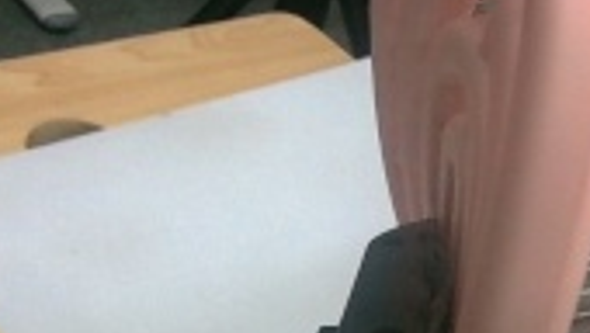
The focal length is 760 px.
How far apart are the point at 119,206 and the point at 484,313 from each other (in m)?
0.381

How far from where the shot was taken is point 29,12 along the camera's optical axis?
162.0cm

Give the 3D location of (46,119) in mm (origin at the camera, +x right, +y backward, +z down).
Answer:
(-141, -496, -25)

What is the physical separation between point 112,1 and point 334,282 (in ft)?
4.700

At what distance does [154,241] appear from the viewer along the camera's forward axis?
413 mm

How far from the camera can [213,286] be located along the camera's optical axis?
15.67 inches

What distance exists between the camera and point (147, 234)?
416 millimetres

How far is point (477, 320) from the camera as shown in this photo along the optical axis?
2.35 inches

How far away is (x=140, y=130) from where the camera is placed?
1.565 feet

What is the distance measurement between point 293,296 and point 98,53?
0.243 meters

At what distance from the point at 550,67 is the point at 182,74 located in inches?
20.44

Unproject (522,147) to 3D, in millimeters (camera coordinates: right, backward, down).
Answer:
(17, -55, -2)

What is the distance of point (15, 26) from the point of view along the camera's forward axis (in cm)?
159.0

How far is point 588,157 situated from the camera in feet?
0.176

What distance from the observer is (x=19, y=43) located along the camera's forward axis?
5.107 ft

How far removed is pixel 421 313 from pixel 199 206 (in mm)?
362

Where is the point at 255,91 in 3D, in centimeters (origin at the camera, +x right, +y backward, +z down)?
(-2.3, -53.5, -4.9)

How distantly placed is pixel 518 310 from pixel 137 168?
16.03 inches
